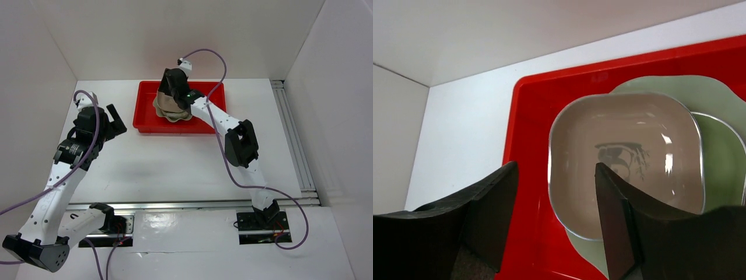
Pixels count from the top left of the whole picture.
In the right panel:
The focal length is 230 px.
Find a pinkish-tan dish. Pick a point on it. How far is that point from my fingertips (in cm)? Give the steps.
Where the fingertips would meet: at (555, 168), depth ≈ 14.9 cm
Pinkish-tan dish: at (624, 157), depth ≈ 23.2 cm
Ahead = object depth - fingertip depth = 23.2 - 14.9 = 8.3 cm
Right of the fingertips ≈ 6.6 cm
Down from the fingertips ≈ 0.1 cm
Total distance = √(ahead² + right² + down²) = √(8.3² + 6.6² + 0.1²) = 10.6 cm
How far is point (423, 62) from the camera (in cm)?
48.9
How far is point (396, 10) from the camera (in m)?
0.347
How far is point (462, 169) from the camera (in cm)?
46.8
